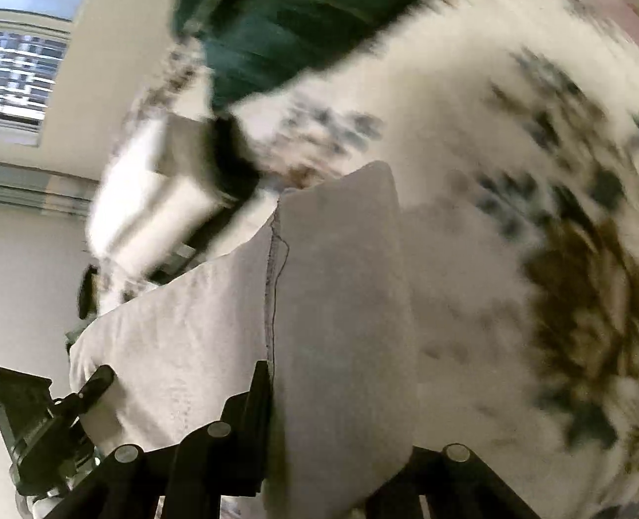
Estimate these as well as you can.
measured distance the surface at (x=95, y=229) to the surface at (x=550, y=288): 588 mm
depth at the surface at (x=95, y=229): 391 mm
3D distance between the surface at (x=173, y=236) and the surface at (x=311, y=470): 422 mm
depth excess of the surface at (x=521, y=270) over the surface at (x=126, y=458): 162 mm
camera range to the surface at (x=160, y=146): 396 mm
